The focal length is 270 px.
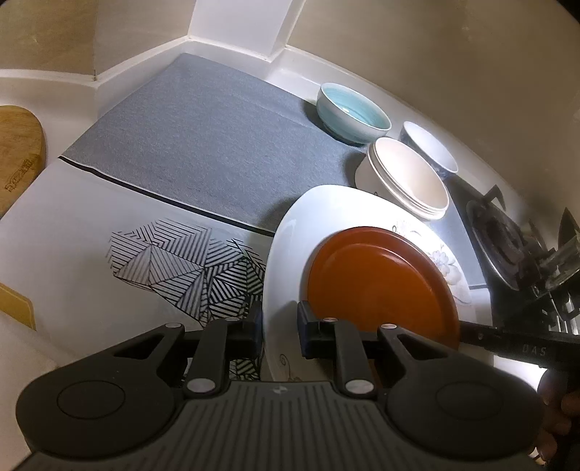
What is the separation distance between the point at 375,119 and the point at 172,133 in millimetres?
312

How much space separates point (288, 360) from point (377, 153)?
243 mm

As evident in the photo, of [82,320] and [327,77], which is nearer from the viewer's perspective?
[82,320]

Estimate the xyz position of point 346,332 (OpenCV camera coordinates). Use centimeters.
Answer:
(2.2, 3.2, 9.3)

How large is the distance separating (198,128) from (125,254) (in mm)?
172

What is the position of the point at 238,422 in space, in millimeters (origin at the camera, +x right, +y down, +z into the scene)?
(-9, 38, 47)

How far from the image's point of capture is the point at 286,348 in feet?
0.455

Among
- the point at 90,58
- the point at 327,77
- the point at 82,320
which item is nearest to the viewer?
the point at 82,320

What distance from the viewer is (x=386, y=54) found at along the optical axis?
0.435 metres

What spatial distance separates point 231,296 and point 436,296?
17.1 centimetres

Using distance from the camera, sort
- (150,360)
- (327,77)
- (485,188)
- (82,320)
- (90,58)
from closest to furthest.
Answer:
(150,360)
(82,320)
(90,58)
(327,77)
(485,188)

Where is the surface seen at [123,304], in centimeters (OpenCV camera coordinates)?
(-9.9, 3.8, 14.4)

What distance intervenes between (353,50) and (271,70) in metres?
0.195

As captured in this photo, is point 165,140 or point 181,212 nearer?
point 181,212

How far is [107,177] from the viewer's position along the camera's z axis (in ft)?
0.637

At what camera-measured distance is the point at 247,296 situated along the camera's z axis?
0.188 metres

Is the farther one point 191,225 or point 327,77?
point 327,77

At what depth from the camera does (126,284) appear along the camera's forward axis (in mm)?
153

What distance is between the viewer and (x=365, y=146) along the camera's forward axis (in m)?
0.391

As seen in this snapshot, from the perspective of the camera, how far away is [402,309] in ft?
0.632

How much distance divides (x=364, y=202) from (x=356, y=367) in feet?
0.622

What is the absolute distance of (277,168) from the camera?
283 mm

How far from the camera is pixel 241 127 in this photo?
30.0 centimetres
